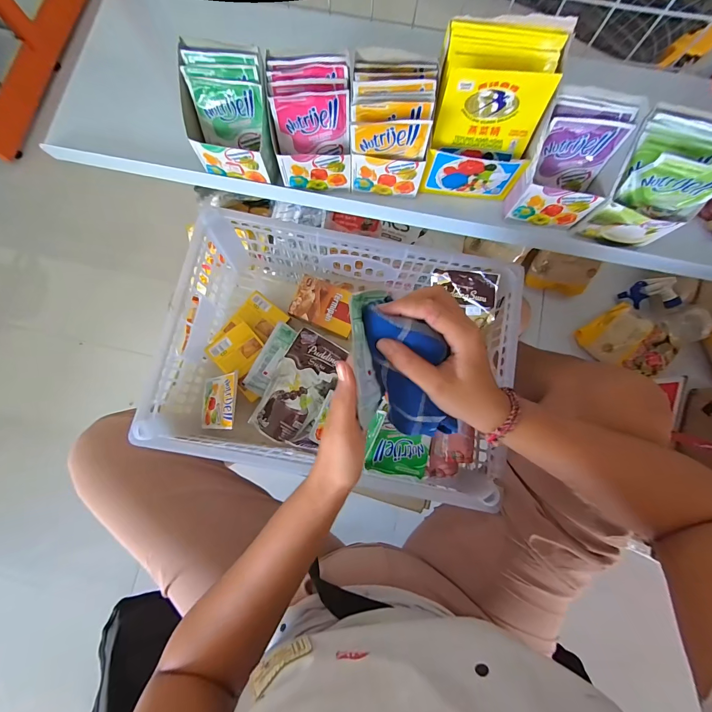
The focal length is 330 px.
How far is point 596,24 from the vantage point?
105.5cm

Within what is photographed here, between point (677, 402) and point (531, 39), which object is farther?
point (677, 402)

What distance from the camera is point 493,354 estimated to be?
45.7 cm

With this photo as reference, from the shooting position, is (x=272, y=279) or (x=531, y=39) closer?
(x=531, y=39)

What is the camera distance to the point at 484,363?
0.912ft

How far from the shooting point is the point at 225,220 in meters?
0.44

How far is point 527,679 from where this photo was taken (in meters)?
0.22

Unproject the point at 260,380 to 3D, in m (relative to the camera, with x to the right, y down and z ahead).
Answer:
(-0.144, 0.035, 0.497)

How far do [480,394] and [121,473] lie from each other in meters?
0.43

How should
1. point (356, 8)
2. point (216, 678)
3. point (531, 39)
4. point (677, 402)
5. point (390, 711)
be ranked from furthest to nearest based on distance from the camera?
point (677, 402) → point (356, 8) → point (531, 39) → point (216, 678) → point (390, 711)

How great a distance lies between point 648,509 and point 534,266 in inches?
25.70

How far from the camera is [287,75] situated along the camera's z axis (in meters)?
0.32

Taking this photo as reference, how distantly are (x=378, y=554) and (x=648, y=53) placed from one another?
1.60 m

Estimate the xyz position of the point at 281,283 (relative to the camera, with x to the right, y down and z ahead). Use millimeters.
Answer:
(-131, -128, 578)

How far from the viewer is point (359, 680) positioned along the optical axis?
208 millimetres

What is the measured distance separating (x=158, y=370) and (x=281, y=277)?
257 mm

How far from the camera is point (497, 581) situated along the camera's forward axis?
38.2cm

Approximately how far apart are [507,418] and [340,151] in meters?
0.33

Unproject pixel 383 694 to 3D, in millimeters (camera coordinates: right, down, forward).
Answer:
(16, 206, 206)

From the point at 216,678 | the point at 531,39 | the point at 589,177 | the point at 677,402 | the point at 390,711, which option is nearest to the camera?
the point at 390,711

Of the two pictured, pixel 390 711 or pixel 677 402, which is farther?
pixel 677 402

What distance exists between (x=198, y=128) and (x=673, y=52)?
1.48 metres

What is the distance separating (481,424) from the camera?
0.29m
